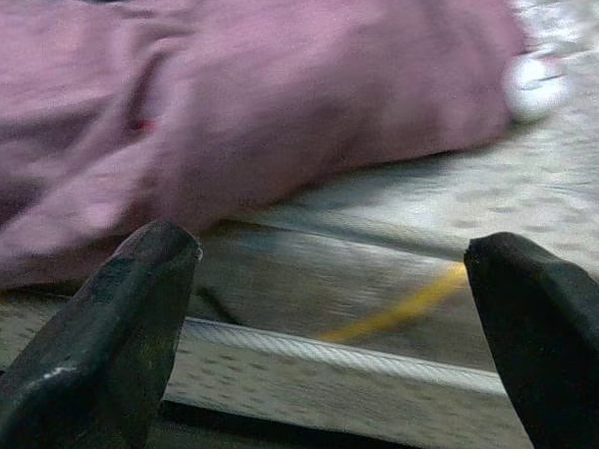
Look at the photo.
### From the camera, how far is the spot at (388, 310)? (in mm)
approximately 211mm

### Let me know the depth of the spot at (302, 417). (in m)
approximately 0.292m

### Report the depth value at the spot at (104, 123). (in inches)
approximately 5.6in

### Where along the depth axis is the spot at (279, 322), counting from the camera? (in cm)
approximately 22.0cm

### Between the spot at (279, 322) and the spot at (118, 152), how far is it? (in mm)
approximately 122mm

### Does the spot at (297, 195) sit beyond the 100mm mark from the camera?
yes

